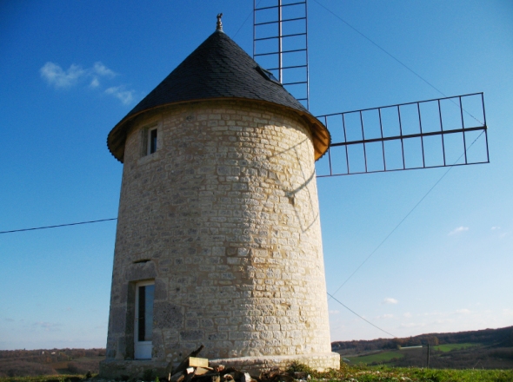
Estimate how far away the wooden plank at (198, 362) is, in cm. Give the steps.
Endpoints: (188, 361), (208, 363)
True size ≈ 31.3 cm
Size in pixels = √((208 − 188)² + (363 − 361)²) = 20 px
Focal length ≈ 480 px
Distance from the camera = focal length × true size / size in pixels = 480 × 31.3 / 20 = 751.2 cm
